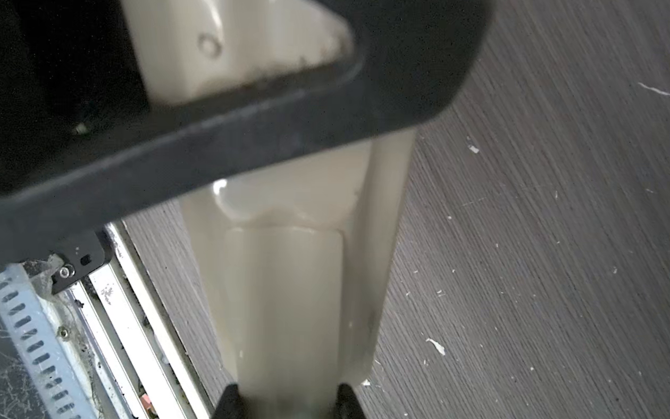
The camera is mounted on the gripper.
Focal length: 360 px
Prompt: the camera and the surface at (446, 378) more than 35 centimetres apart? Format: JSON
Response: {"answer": false}

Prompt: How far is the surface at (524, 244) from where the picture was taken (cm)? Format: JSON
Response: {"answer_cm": 26.9}

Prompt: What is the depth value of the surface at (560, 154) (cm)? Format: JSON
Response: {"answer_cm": 26.4}

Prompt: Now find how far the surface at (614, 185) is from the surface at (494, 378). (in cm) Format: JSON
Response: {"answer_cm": 14.9}

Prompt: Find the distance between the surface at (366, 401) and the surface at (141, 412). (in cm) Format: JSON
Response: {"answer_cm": 18.3}

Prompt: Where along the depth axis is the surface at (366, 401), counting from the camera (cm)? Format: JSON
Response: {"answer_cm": 27.9}

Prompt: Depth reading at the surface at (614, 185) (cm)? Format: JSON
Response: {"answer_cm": 26.6}

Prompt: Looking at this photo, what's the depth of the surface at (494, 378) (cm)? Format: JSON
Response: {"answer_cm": 27.8}

